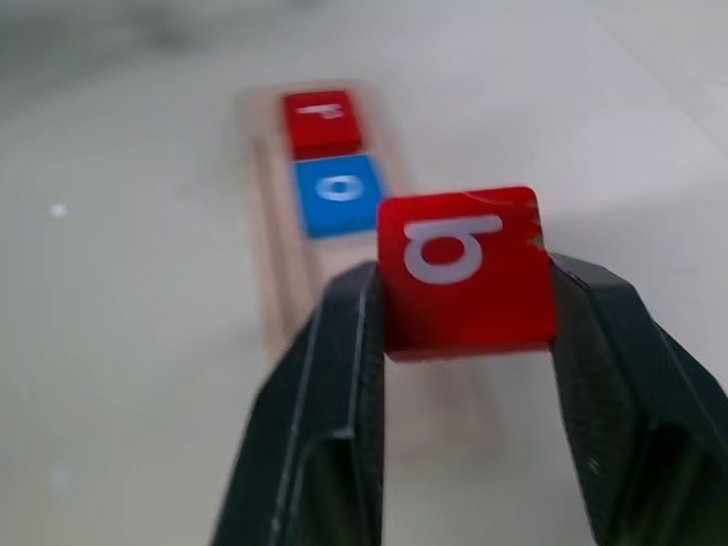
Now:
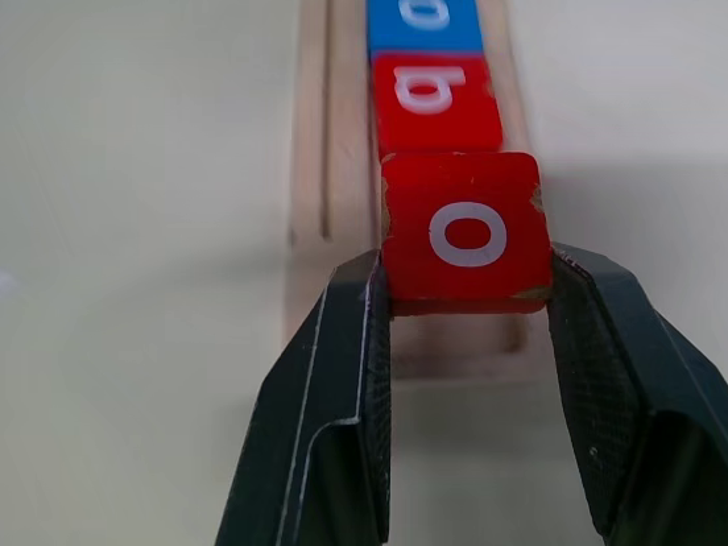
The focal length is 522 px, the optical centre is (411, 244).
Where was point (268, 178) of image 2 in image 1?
[246, 345]
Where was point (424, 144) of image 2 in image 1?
hidden
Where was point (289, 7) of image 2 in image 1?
[233, 204]
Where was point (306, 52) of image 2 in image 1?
[254, 238]
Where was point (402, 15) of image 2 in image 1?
[320, 193]
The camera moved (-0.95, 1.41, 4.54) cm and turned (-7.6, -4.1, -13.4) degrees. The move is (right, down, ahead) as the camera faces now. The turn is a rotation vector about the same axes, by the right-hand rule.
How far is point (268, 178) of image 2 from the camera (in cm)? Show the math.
Same point in image 1: (246, 345)
Lens distortion: small
With the camera's turn undone = (246, 345) rotated by (7.6, 4.1, 13.4) degrees = (277, 239)
Disparity in y = 239 - 178 = 61 px
Pixels from centre = 239 - 244 = -5 px
Depth = (focal length * move down - pixels from centre * move ahead) / disparity = (522 * 1.41 - (-5) * 4.54) / 61 = (736.02 - (-22.7)) / 61 = 758.72 / 61 = 12.4 cm
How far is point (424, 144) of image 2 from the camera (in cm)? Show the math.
Same point in image 1: hidden, so can't triangulate
Depth by eye ≈ 11.8 cm
